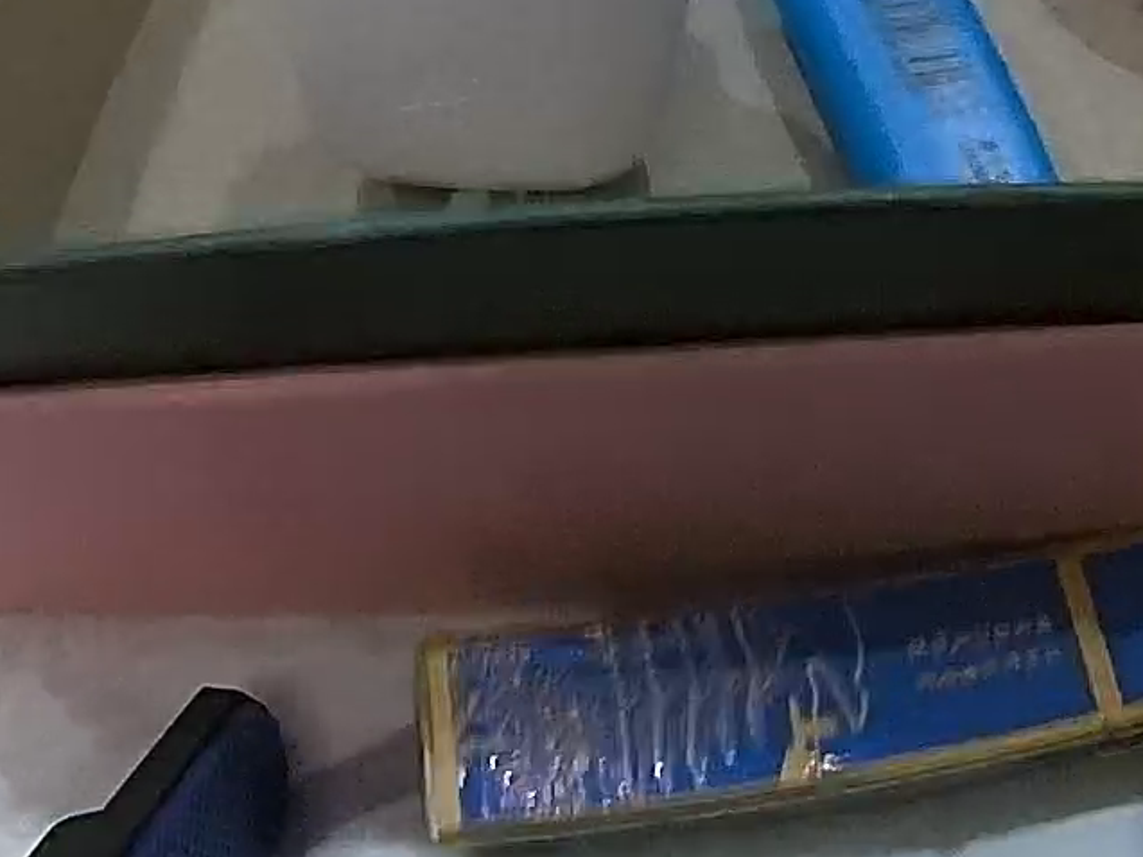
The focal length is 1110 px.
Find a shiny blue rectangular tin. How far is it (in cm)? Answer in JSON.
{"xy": [822, 683], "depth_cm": 9.9}
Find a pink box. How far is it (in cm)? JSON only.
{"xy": [758, 456], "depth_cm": 9.0}
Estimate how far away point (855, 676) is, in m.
0.10
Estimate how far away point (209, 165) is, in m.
0.15
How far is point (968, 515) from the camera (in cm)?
10.2
